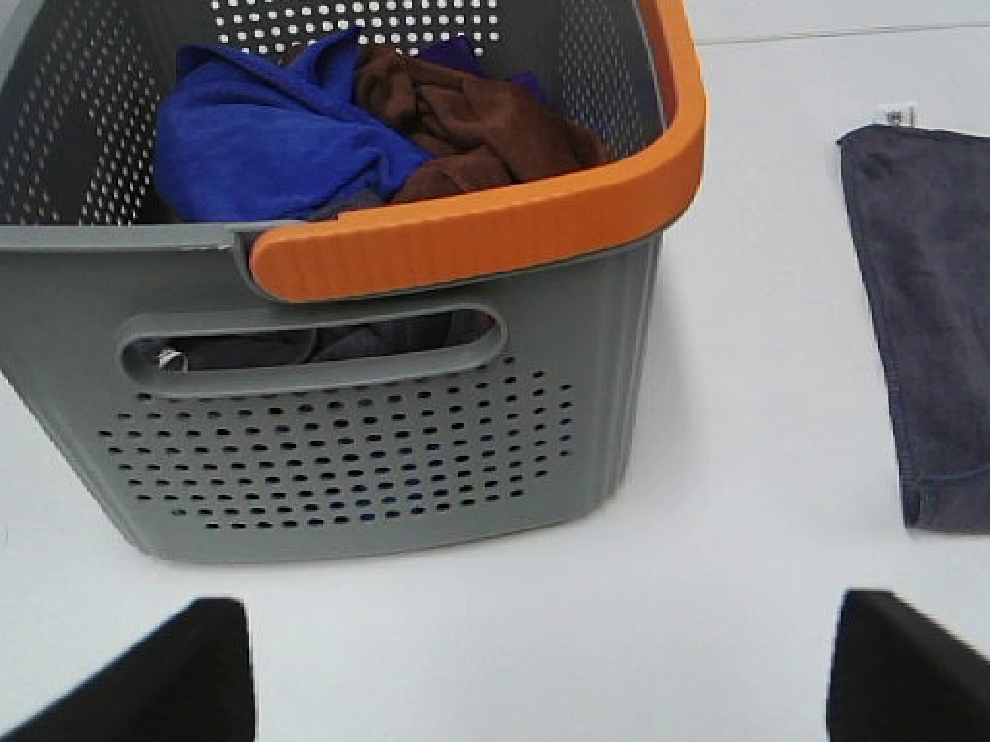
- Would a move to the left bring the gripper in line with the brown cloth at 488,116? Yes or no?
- yes
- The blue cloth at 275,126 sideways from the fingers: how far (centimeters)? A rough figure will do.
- 12 centimeters to the left
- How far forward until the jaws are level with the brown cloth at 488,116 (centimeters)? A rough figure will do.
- 39 centimeters
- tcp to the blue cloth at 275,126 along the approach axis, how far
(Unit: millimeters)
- 385 millimeters
